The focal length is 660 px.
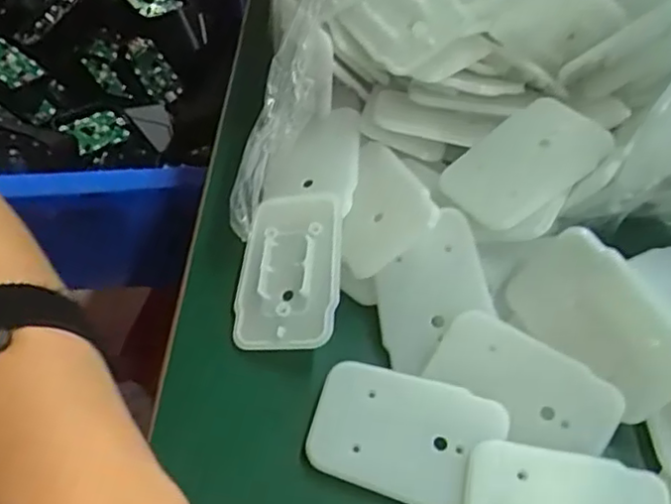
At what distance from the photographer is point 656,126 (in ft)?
0.796

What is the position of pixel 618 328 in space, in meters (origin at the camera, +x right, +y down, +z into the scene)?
(0.102, 0.028, 0.237)

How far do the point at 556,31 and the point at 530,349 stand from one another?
5.42 inches

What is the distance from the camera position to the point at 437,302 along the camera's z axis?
261 millimetres

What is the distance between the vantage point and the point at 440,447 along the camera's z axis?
236 millimetres

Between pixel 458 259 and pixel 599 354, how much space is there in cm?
6.3

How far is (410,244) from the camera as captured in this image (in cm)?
25.9

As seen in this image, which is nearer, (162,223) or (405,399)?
(405,399)

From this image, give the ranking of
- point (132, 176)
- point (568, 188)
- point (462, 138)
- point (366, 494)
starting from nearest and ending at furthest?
point (366, 494) → point (568, 188) → point (462, 138) → point (132, 176)

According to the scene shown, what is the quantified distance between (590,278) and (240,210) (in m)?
0.141

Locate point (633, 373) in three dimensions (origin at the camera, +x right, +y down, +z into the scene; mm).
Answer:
(107, 43, 235)

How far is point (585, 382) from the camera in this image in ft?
0.787

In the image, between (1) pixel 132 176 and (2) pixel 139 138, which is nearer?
(1) pixel 132 176

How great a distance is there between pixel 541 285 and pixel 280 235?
10.8cm

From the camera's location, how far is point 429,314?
0.856 feet

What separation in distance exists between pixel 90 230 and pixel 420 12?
0.325 metres

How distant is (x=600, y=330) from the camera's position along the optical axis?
24.2 centimetres

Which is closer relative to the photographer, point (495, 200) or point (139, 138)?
point (495, 200)

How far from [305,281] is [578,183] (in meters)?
0.115

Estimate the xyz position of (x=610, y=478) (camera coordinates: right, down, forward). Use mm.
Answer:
(94, 78, 226)

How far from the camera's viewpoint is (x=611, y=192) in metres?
0.253

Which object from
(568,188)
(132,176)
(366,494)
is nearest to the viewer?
(366,494)

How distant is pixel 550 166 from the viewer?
266 millimetres
